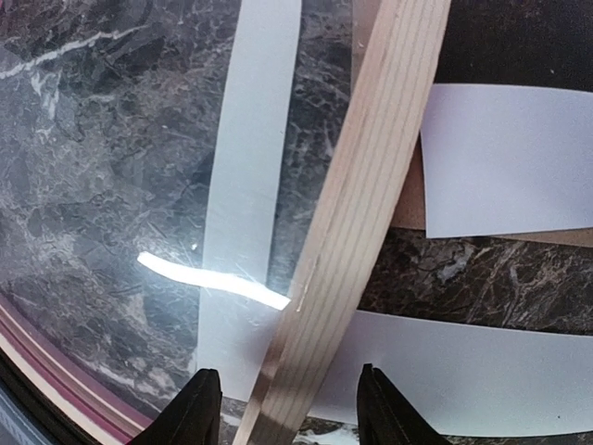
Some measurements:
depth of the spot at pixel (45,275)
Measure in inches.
5.5 inches

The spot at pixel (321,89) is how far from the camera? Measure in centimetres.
9.9 centimetres

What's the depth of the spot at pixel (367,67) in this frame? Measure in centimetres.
8.8 centimetres

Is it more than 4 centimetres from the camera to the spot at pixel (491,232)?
yes

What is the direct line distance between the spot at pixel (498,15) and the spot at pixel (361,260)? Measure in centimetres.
10.0 centimetres

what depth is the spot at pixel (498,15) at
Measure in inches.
3.1 inches

